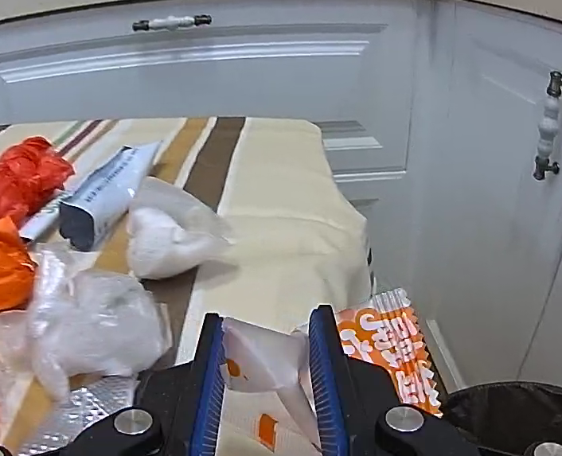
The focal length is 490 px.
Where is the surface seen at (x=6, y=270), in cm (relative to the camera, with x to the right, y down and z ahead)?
(-12.8, 2.1, 20.2)

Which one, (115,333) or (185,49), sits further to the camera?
(185,49)

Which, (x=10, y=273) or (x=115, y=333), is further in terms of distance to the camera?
(x=10, y=273)

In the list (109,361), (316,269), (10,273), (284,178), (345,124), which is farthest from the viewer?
(345,124)

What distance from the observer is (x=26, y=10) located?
2.010 feet

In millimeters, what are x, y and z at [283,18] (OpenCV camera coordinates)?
(6, -314, 690)

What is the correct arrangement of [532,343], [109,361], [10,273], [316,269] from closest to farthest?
[109,361]
[10,273]
[316,269]
[532,343]

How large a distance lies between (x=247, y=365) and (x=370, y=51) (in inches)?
27.82

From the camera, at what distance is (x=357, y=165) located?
836 millimetres

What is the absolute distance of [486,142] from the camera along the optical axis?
61.7 centimetres

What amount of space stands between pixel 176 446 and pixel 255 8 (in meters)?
0.70

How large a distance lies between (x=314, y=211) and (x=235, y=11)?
0.49 metres

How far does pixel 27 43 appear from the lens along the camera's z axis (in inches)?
25.60

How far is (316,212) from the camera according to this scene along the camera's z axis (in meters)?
0.31

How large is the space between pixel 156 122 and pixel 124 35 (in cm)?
27.9

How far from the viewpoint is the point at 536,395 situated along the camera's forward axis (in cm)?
37.1

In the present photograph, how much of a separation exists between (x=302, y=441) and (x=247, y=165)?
0.25 meters

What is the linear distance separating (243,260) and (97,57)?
22.51 inches

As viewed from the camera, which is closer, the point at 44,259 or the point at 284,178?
the point at 44,259

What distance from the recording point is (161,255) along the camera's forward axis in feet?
0.73

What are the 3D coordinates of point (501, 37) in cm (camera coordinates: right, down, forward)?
(27.9, -23.6, 53.8)

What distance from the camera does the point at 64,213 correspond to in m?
0.26

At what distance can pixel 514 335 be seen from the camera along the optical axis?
58.0 centimetres
